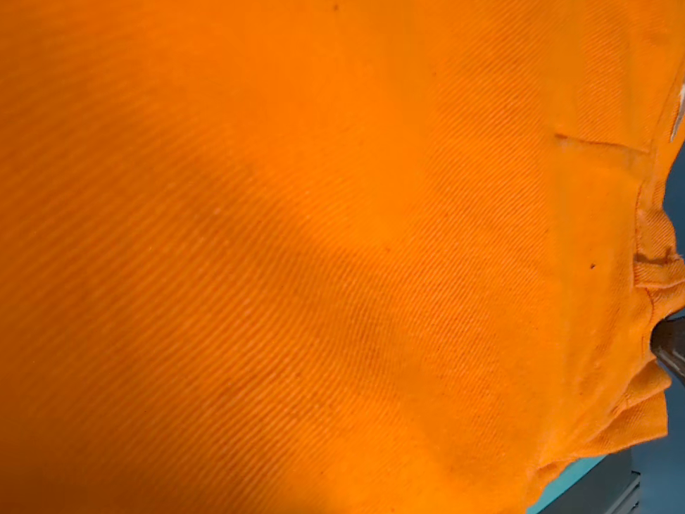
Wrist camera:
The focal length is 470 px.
* **depth to pixel (224, 151):** 7.2 cm
* **depth to pixel (217, 295):** 7.3 cm
* **depth to pixel (419, 101):** 10.3 cm
